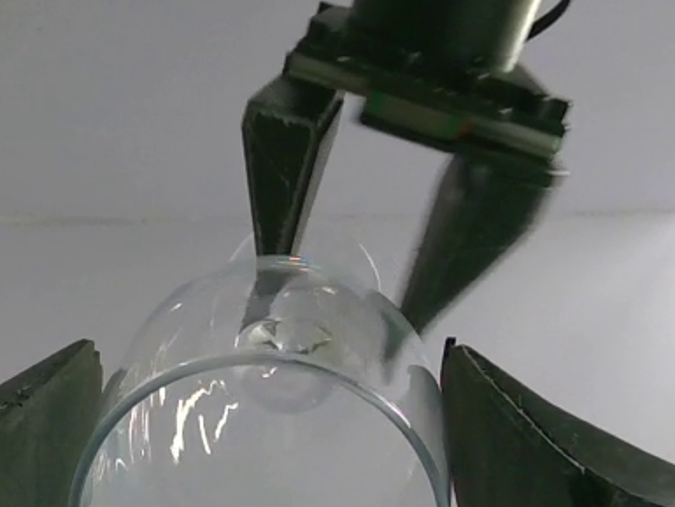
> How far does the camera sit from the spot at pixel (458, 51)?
Depth: 20.7 centimetres.
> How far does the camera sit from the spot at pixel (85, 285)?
Depth: 69.2 centimetres.
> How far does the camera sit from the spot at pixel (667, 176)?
Depth: 75.3 centimetres.
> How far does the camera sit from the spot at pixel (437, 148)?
Depth: 19.9 centimetres.
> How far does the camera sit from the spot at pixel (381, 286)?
Depth: 73.0 centimetres.
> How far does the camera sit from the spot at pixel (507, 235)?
Depth: 20.3 centimetres.
